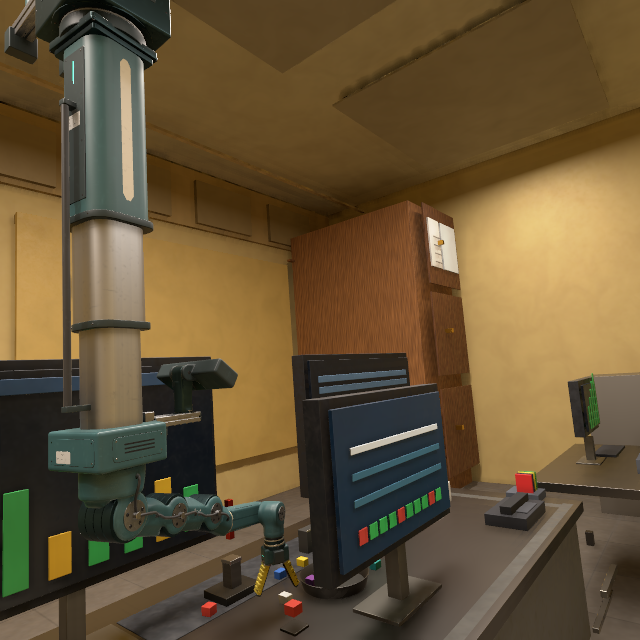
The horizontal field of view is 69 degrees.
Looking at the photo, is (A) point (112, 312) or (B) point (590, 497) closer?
(A) point (112, 312)

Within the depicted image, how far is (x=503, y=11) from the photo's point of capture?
3394 mm

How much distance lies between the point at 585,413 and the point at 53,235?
173.33 inches

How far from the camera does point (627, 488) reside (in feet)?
7.829

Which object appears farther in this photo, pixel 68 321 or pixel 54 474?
pixel 54 474

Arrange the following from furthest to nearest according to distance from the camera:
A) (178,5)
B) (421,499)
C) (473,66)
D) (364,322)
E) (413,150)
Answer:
(364,322), (413,150), (473,66), (178,5), (421,499)

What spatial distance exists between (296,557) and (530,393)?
172.97 inches

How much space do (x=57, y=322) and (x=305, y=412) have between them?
3.564 meters

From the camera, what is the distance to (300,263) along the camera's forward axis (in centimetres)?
641.4

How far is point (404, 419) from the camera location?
59.98 inches

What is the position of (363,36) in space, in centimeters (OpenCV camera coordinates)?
(33.3, -217.3, 354.4)

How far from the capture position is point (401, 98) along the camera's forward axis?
166.13 inches

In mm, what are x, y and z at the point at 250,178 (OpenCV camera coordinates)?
(-886, -1804, 5895)

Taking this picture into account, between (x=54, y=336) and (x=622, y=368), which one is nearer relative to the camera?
(x=54, y=336)

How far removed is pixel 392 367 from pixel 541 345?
350.0 centimetres

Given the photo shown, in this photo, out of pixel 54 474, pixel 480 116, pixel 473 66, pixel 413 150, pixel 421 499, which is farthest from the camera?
pixel 413 150

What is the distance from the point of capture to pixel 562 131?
526.3 centimetres

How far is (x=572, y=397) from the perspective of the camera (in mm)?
2928

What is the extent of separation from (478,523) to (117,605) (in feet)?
4.898

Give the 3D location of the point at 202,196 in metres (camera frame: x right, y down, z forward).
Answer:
(-1.381, -1.452, 5.436)

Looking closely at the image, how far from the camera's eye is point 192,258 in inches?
205.08

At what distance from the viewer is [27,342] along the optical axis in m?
3.818

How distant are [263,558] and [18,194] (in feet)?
13.057
